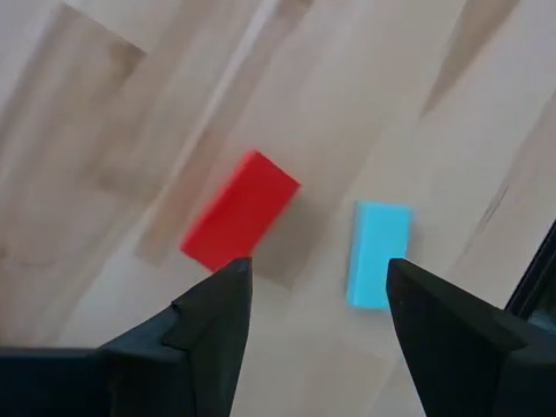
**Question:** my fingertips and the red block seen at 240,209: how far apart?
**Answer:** 85 mm.

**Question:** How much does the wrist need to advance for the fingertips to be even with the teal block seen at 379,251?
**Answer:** 105 mm.

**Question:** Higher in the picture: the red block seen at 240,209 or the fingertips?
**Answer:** The red block seen at 240,209.

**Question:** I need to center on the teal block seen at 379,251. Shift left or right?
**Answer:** Right.

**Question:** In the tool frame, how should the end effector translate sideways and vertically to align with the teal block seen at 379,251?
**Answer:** 41 mm right; 43 mm down.

